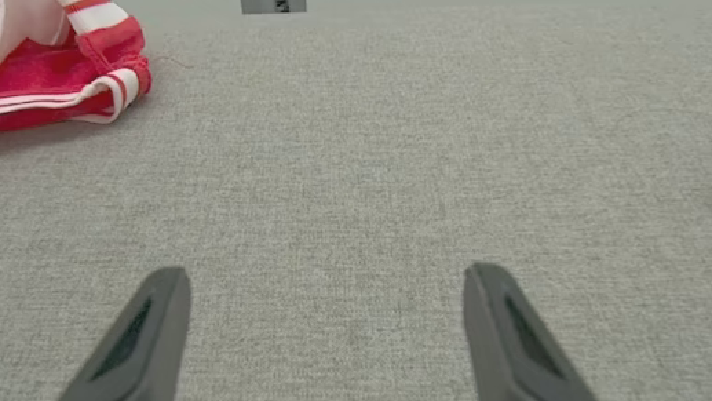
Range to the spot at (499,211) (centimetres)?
approx. 23.2cm
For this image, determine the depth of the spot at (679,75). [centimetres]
approx. 31.4cm
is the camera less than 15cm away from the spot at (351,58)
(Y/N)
N
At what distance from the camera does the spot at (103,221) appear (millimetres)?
approx. 226mm
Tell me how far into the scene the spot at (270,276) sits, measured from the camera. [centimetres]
approx. 20.7cm
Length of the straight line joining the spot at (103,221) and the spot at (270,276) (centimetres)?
approx. 6.4cm
